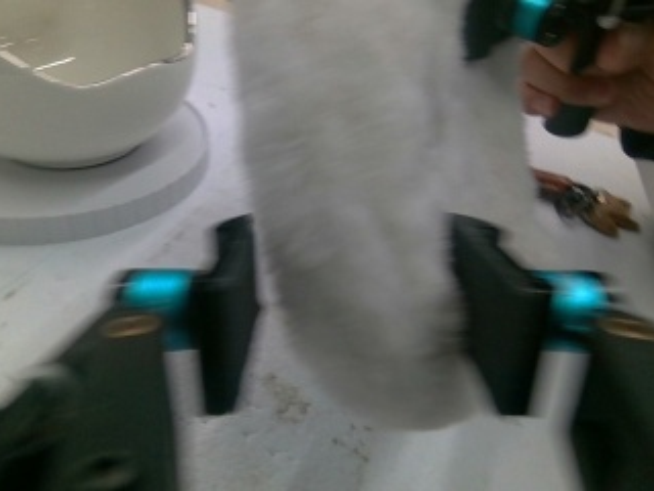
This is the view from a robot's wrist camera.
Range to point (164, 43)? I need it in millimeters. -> From where the picture was taken, point (164, 43) is about 235 millimetres away.
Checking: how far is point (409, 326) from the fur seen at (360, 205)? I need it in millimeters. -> A string stretched from point (409, 326) to the fur seen at (360, 205) would measure 32 millimetres.
